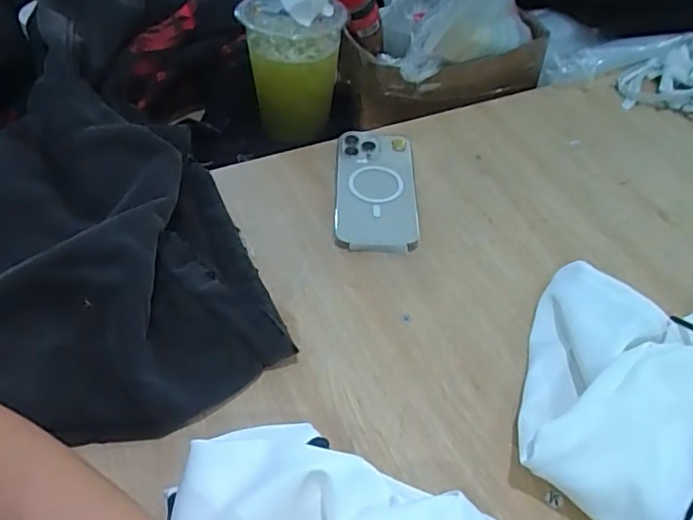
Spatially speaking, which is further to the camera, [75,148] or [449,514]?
[75,148]

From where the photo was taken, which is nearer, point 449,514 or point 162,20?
point 449,514

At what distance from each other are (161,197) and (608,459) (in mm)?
369

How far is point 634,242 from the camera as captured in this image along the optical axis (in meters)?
0.526

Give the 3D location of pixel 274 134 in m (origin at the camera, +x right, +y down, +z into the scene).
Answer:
(-0.086, -0.151, 0.688)

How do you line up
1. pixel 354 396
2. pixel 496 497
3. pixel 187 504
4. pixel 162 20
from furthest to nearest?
pixel 162 20 > pixel 354 396 > pixel 496 497 > pixel 187 504

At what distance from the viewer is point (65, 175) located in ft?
1.572

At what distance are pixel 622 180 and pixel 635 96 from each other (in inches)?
6.44

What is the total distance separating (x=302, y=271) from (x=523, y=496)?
9.52 inches

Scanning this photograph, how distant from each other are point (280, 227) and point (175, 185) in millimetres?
99

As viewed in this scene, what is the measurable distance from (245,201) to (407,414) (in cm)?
25.7

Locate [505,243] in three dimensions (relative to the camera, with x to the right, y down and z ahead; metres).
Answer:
(0.148, -0.015, 0.531)

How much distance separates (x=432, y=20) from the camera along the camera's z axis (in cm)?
61.2

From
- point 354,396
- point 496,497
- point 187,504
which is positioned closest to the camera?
point 187,504

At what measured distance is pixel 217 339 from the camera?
41.4 cm

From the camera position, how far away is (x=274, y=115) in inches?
26.18

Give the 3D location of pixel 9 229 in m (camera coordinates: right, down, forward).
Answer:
(-0.258, -0.024, 0.437)

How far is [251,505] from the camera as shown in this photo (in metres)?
0.320

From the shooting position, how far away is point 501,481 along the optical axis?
383mm

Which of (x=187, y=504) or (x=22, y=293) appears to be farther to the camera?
(x=22, y=293)

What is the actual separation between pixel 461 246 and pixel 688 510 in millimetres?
265

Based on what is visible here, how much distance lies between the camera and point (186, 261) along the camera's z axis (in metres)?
0.469

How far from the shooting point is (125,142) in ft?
1.645
